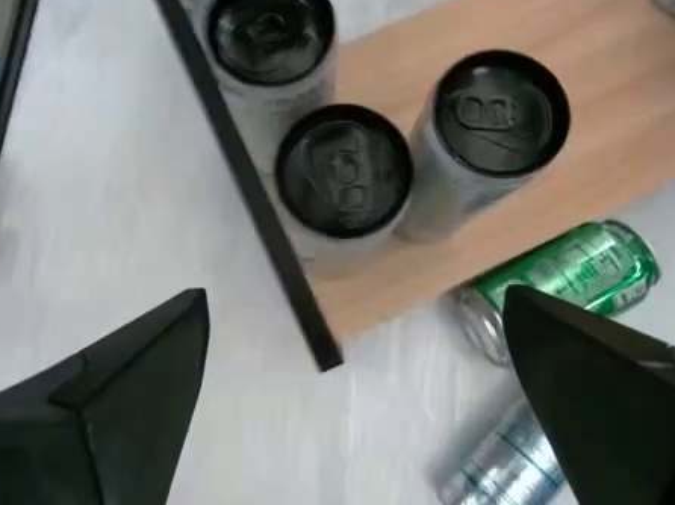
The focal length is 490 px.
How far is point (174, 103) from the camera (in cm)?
40.5
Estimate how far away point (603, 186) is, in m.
0.335
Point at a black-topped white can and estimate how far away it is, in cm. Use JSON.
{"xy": [342, 164], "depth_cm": 18.4}
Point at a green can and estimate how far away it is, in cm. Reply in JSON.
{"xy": [592, 268], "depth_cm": 31.2}
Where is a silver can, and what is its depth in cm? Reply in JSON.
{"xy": [491, 127], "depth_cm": 18.5}
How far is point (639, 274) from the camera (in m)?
0.309
